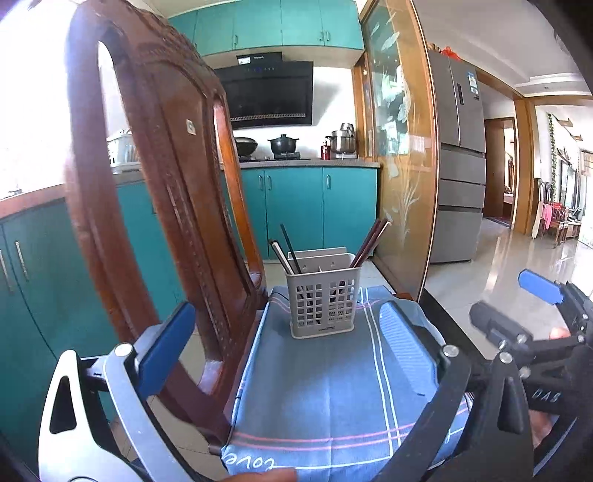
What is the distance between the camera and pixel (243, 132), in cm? Approx. 196.3 cm.
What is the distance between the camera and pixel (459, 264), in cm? Approx. 165.5 cm.
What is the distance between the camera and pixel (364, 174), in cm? Approx. 161.0 cm.
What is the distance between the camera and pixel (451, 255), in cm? Approx. 162.4 cm.
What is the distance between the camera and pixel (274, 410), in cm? Approx. 27.9 cm.
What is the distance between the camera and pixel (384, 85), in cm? Approx. 127.7 cm.
